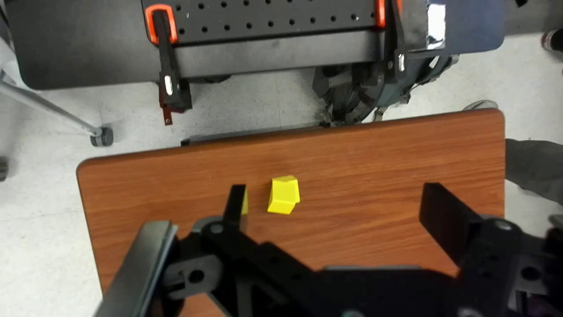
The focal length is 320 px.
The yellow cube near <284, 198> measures 39 millimeters across.
